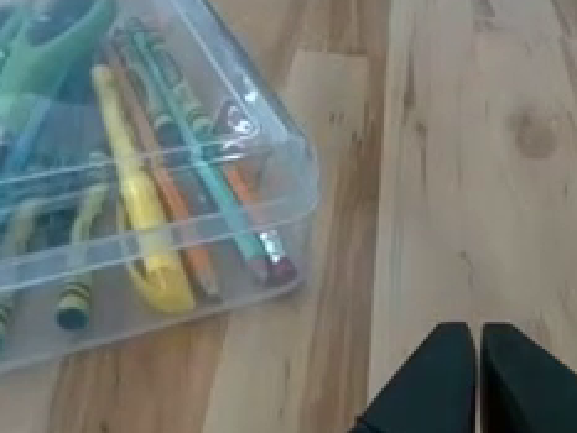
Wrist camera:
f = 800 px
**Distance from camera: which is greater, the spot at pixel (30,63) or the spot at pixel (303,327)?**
The spot at pixel (30,63) is the farther one.

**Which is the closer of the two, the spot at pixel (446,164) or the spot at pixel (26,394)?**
That's the spot at pixel (26,394).

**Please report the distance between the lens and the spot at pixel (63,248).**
About 0.22 meters from the camera.

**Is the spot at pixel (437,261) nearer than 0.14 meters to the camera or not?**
No.

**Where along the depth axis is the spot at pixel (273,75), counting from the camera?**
It's 0.37 meters away.

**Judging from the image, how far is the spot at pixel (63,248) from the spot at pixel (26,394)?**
0.05 meters or so.

